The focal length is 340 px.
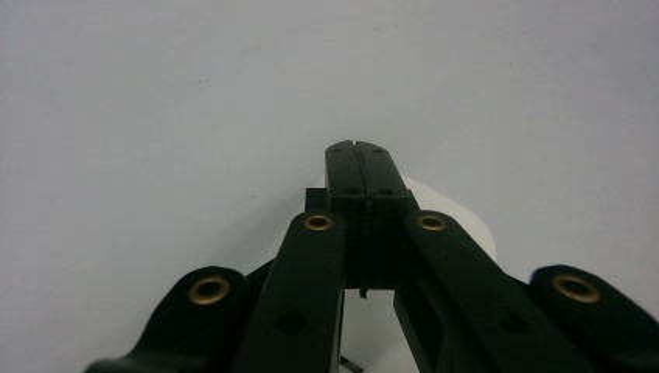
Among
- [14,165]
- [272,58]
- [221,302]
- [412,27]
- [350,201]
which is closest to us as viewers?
[221,302]

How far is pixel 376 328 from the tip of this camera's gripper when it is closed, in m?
0.058

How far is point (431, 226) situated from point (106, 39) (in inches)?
8.71

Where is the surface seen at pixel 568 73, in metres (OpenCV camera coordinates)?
(0.151, -0.072, 0.212)

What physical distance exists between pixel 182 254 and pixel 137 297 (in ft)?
0.073

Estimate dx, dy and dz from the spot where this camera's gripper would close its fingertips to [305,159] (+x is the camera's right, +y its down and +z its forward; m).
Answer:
(-0.017, -0.009, 0.059)

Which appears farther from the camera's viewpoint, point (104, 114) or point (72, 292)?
point (104, 114)

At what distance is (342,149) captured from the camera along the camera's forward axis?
4.66 inches

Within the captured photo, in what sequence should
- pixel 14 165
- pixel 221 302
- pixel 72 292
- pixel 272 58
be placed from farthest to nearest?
1. pixel 272 58
2. pixel 14 165
3. pixel 72 292
4. pixel 221 302

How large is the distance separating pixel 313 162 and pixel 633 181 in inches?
6.53

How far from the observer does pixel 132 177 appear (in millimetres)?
155

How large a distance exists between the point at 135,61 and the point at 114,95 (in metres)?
0.027

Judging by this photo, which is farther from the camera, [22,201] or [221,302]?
[22,201]

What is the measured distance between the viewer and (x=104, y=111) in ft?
0.570

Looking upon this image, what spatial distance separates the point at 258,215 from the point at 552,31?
9.36 inches

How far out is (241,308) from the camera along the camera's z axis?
60 millimetres

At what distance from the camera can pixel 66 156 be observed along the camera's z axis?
0.159 metres

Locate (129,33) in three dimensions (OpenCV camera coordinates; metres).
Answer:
(-0.122, -0.094, 0.204)

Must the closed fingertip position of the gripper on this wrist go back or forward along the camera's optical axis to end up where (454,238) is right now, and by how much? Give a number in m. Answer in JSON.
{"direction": "back", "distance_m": 0.035}

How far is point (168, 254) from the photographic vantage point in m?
0.139

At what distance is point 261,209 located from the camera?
152mm

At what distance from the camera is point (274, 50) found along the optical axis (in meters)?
0.205

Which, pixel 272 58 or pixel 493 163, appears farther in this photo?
pixel 272 58

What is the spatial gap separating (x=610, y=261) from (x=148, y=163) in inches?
8.54

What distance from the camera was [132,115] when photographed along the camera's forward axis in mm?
173

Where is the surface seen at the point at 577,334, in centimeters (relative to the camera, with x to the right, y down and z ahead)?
(3.9, 2.4, 5.3)

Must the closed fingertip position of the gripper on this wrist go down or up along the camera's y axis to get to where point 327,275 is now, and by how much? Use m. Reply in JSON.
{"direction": "down", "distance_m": 0.021}
